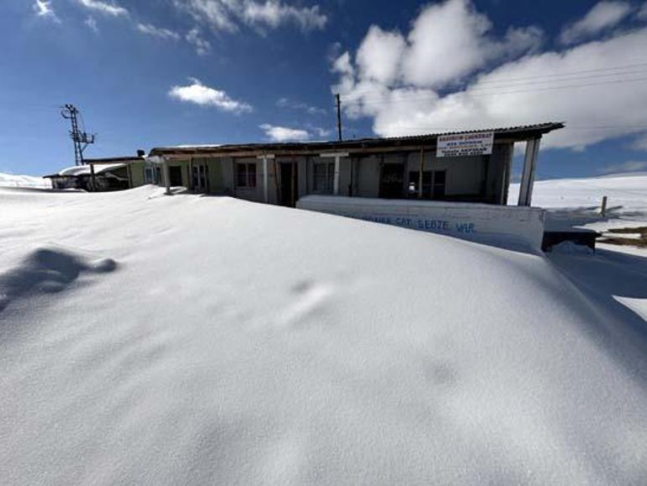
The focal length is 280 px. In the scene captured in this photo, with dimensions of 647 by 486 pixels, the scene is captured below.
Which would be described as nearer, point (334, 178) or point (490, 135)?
point (490, 135)

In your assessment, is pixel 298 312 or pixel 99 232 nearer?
pixel 298 312

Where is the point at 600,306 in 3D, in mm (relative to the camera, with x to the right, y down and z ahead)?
(3650, 831, 3715)

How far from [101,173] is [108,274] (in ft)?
85.8

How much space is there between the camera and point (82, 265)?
3.19 meters

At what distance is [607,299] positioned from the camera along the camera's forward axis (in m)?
4.62

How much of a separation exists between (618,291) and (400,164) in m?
7.87

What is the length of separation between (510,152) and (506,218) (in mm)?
2733

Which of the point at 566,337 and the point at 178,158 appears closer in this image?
the point at 566,337

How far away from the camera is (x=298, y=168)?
12911mm

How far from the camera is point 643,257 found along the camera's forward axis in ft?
29.4

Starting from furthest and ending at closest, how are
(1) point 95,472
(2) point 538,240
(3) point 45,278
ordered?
(2) point 538,240 → (3) point 45,278 → (1) point 95,472

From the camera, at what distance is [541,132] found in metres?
7.60

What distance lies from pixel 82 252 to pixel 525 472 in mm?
4711

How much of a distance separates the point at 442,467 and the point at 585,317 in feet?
7.67

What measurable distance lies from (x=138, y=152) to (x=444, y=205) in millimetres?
22660

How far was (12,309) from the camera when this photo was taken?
2.27 metres

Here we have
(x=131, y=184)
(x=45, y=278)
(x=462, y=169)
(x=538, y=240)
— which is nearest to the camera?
(x=45, y=278)

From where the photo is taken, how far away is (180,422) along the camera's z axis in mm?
1583

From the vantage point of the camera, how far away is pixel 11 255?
9.58 feet

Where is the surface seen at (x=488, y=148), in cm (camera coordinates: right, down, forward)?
(471, -269, 804)

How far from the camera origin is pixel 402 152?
1100cm

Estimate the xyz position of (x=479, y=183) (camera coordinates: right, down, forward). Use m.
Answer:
(5.97, -2.28, 10.74)
